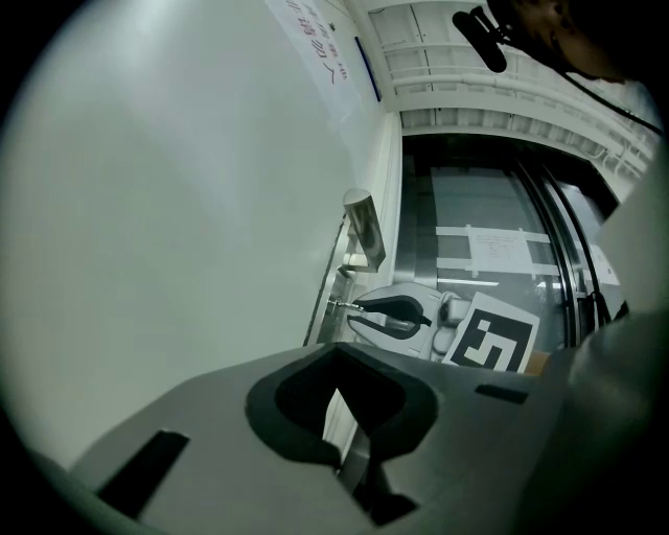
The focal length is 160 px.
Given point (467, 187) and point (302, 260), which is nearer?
point (302, 260)

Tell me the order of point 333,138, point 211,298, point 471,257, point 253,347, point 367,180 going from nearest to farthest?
point 211,298 → point 253,347 → point 333,138 → point 367,180 → point 471,257

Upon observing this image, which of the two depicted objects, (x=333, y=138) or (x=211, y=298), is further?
(x=333, y=138)

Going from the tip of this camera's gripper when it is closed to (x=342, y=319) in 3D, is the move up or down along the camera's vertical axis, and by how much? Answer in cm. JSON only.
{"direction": "down", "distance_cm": 2.7}

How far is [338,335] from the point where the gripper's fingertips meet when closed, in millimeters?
127

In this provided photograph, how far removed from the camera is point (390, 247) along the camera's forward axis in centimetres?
36.6

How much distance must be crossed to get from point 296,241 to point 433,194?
38.11 inches

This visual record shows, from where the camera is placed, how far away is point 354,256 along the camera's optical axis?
0.731 feet

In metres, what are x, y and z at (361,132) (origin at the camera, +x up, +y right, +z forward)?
(0.304, 0.063, 0.289)

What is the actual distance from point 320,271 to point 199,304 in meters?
0.137

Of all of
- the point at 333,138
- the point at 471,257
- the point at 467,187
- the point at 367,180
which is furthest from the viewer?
the point at 467,187

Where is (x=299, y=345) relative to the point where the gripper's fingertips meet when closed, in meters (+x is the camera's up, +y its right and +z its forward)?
(-0.037, -0.047, 0.057)

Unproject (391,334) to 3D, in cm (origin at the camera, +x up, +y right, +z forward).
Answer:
(-7.7, 6.6, 16.3)

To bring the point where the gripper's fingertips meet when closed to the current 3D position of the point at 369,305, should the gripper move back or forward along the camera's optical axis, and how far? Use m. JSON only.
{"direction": "forward", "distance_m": 0.085}

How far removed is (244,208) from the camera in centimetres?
10.0

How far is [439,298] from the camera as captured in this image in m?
0.156

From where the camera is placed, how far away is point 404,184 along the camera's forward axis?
0.762m

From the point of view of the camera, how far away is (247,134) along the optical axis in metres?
0.088

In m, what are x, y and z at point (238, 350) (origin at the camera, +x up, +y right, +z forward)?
(-0.064, -0.072, 0.101)

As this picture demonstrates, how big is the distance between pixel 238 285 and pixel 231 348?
47mm

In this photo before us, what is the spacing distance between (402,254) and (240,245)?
59.5cm

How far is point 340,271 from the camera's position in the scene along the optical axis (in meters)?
0.216

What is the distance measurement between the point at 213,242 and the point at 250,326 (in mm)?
69

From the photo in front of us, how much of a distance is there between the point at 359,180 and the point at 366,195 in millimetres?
208

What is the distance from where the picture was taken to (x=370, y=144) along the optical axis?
35.3 centimetres

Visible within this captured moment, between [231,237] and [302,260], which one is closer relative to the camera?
[231,237]

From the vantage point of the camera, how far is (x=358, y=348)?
0.321 ft
